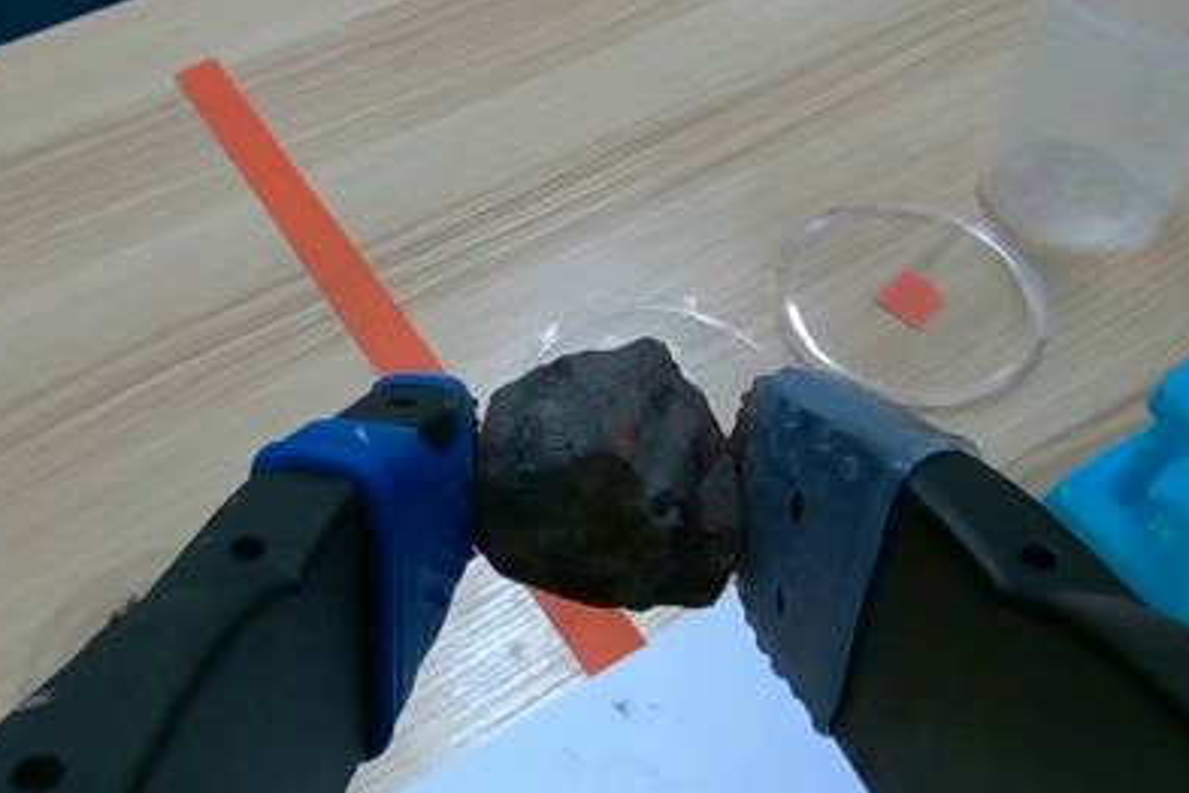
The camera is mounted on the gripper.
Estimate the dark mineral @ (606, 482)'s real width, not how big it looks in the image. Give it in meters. My estimate is 0.03 m.
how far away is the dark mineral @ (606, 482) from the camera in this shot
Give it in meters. The dark mineral @ (606, 482) sits about 0.13 m away.
